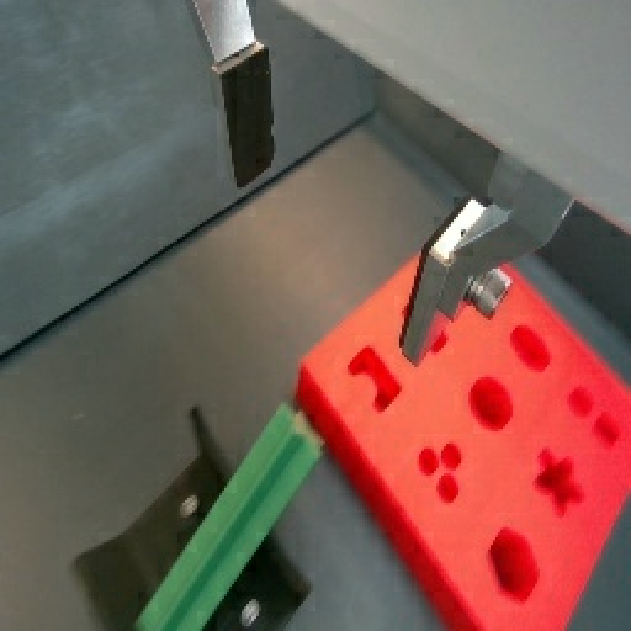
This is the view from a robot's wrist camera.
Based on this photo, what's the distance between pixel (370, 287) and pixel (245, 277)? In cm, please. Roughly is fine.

Around 14 centimetres, point to point.

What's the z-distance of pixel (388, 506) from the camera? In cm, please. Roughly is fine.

Around 30 centimetres.

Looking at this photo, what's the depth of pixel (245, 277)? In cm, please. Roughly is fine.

Estimated at 42 centimetres.

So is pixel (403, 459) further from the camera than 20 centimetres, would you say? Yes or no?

Yes.

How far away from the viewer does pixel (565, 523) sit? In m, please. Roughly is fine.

About 0.29 metres from the camera.

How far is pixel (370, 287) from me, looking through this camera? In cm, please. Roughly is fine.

Roughly 43 centimetres from the viewpoint.

